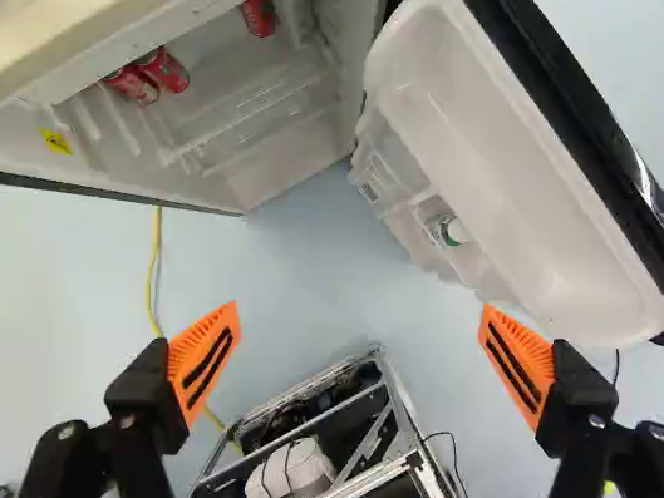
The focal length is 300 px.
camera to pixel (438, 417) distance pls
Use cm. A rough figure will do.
Measured from the camera, pixel (438, 417) is 104cm away.
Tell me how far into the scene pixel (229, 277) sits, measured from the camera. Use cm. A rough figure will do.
Along the camera's viewing axis, pixel (229, 277) is 101cm out.
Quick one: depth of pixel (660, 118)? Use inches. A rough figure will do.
The camera sees pixel (660, 118) at a depth of 38in.
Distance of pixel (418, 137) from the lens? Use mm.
Pixel (418, 137) sits 369mm from the camera.
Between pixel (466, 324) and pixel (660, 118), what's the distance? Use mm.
distance from pixel (466, 324) to pixel (660, 118) is roughly 1057mm
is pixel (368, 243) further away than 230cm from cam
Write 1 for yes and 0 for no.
0
